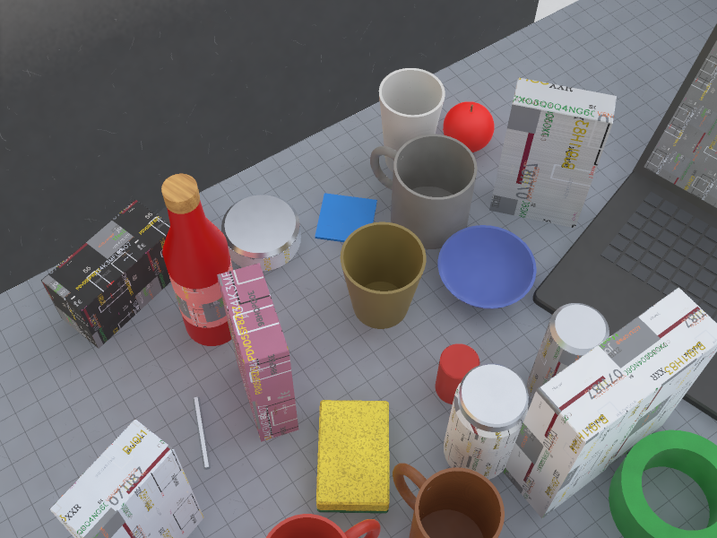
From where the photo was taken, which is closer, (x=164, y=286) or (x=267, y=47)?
(x=164, y=286)

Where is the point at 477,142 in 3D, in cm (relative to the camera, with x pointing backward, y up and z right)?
(-105.9, 14.6, 13.7)

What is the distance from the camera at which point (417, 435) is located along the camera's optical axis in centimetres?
90.3

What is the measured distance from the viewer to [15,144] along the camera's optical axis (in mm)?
1162

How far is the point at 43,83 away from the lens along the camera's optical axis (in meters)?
1.117

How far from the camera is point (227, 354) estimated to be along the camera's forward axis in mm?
949

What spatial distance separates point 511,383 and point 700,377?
25.4cm

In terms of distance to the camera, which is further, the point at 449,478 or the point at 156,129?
the point at 156,129

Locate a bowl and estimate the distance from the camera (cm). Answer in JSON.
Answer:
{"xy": [487, 266], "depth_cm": 100.4}

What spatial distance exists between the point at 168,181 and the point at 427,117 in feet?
1.050

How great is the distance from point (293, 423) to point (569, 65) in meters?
0.599

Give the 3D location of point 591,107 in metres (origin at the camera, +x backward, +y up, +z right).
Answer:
(-0.897, 0.158, 0.227)

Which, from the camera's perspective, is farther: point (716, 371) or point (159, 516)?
point (716, 371)

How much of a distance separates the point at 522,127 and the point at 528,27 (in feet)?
1.115

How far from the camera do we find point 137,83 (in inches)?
47.52

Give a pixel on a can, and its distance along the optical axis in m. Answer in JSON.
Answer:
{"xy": [262, 231], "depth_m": 0.989}

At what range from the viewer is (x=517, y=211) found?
3.401ft

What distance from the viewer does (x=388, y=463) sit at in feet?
2.826

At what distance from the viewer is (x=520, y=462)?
832mm
